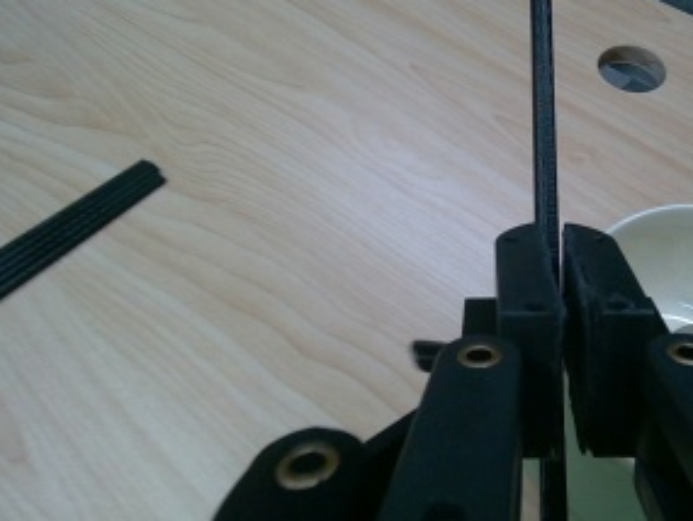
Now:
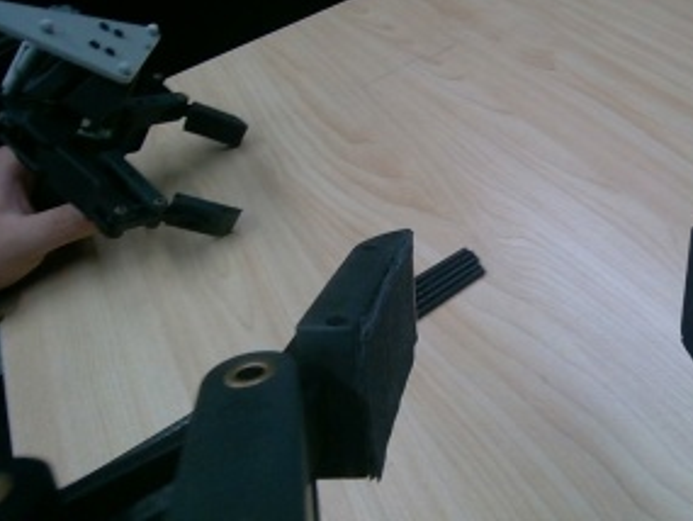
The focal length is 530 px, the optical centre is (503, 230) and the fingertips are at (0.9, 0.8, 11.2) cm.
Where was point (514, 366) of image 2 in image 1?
[192, 261]
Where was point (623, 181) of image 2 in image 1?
[311, 79]
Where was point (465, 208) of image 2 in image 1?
[146, 120]
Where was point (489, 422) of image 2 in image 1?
[166, 314]
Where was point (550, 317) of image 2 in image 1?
[231, 212]
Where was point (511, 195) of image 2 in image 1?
[196, 103]
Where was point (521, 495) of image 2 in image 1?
[196, 370]
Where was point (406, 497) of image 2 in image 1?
[76, 396]
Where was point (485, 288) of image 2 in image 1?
[165, 195]
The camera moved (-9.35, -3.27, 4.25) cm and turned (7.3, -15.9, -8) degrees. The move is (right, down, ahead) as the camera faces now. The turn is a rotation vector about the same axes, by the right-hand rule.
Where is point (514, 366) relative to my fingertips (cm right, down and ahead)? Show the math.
Match in image 1: (192, 261)
Lens distortion: small
With the camera's turn undone = (192, 261) rotated by (-7.3, 15.9, 8) degrees = (358, 293)
Parallax in x = 358 − 514 = -156 px
Pixels from centre = 358 − 503 = -145 px
Depth = (focal length × move right − pixels from centre × move ahead) ÷ parallax = (530 × (-9.35) − (-145) × 4.25) ÷ (-156) = (-4955.5 − (-616.25)) ÷ (-156) = -4339.25 ÷ (-156) = 27.8 cm
Right of the camera = (x − centre x) × depth ÷ focal length = (514 − 503) × 27.8 ÷ 530 = 0.6 cm
Down from the camera = (y − centre y) × depth ÷ focal length = (366 − 230) × 27.8 ÷ 530 = 7.1 cm
From the fingertips = (right, down, depth) − fingertips = (0.6, 7.1, 27.8) − (0.9, 0.8, 11.2) = (-0.3, 6.3, 16.6) cm
Would closing now pinch that exact spot? no
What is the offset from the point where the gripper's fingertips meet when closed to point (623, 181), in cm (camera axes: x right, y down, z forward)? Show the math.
Match in image 1: (311, 79)
Lens distortion: small
With the camera's turn undone = (311, 79) rotated by (-7.3, 15.9, 8) degrees = (485, 143)
Parallax in x = 485 − 623 = -138 px
Pixels from centre = 485 − 503 = -18 px
Depth = (focal length × move right − pixels from centre × move ahead) ÷ parallax = (530 × (-9.35) − (-18) × 4.25) ÷ (-138) = (-4955.5 − (-76.5)) ÷ (-138) = -4879 ÷ (-138) = 35.4 cm
Right of the camera = (x − centre x) × depth ÷ focal length = (623 − 503) × 35.4 ÷ 530 = 8.0 cm
Down from the camera = (y − centre y) × depth ÷ focal length = (181 − 230) × 35.4 ÷ 530 = -3.3 cm
From the fingertips = (right, down, depth) − fingertips = (8.0, -3.3, 35.4) − (0.9, 0.8, 11.2) = (7.1, -4.1, 24.2) cm
Would closing now pinch that exact spot? no
